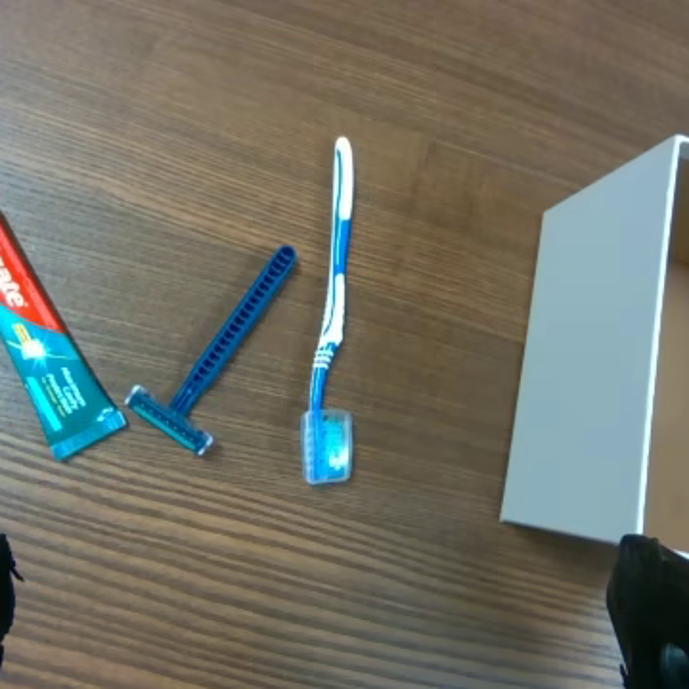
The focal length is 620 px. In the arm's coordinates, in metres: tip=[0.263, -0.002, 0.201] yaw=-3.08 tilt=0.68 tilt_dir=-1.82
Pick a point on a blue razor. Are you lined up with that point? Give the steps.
Blue razor: pixel (167, 418)
Where the gripper would land if it went straight down: (203, 493)
Error right in the picture ≈ -0.019 m
Error up in the picture ≈ 0.035 m
Picture right, in the arm's axes = (cos(yaw), sin(yaw)) = (cos(-3.08), sin(-3.08)) = (-0.998, -0.062)
Picture up, in the arm's axes = (-sin(yaw), cos(yaw)) = (0.062, -0.998)
Move = error right * picture right + error up * picture up = -0.019 * (-0.998, -0.062) + 0.035 * (0.062, -0.998) = (0.021, -0.034) m
Target = tip + move = (0.263, -0.002) + (0.021, -0.034) = (0.284, -0.036) m
Length of the move = sqrt(0.021^2 + (-0.034)^2) = 0.040 m
Lined up (within 0.02 m)? 0.040 >= 0.02, so no
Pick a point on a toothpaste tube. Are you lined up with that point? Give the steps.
Toothpaste tube: pixel (77, 412)
Where the gripper would land if it went straight down: (203, 493)
Error right in the picture ≈ -0.059 m
Error up in the picture ≈ 0.036 m
Picture right, in the arm's axes = (cos(yaw), sin(yaw)) = (cos(-3.08), sin(-3.08)) = (-0.998, -0.062)
Picture up, in the arm's axes = (-sin(yaw), cos(yaw)) = (0.062, -0.998)
Move = error right * picture right + error up * picture up = -0.059 * (-0.998, -0.062) + 0.036 * (0.062, -0.998) = (0.061, -0.032) m
Target = tip + move = (0.263, -0.002) + (0.061, -0.032) = (0.324, -0.034) m
Length of the move = sqrt(0.061^2 + (-0.032)^2) = 0.069 m
Lined up (within 0.02 m)? 0.069 >= 0.02, so no
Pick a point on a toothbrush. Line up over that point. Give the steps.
Toothbrush: pixel (324, 422)
Where the gripper would land if it went straight down: (203, 493)
Error right in the picture ≈ 0.058 m
Error up in the picture ≈ 0.035 m
Picture right, in the arm's axes = (cos(yaw), sin(yaw)) = (cos(-3.08), sin(-3.08)) = (-0.998, -0.062)
Picture up, in the arm's axes = (-sin(yaw), cos(yaw)) = (0.062, -0.998)
Move = error right * picture right + error up * picture up = 0.058 * (-0.998, -0.062) + 0.035 * (0.062, -0.998) = (-0.056, -0.039) m
Target = tip + move = (0.263, -0.002) + (-0.056, -0.039) = (0.207, -0.041) m
Length of the move = sqrt((-0.056)^2 + (-0.039)^2) = 0.068 m
Lined up before the move (within 0.02 m)? 0.068 >= 0.02, so no
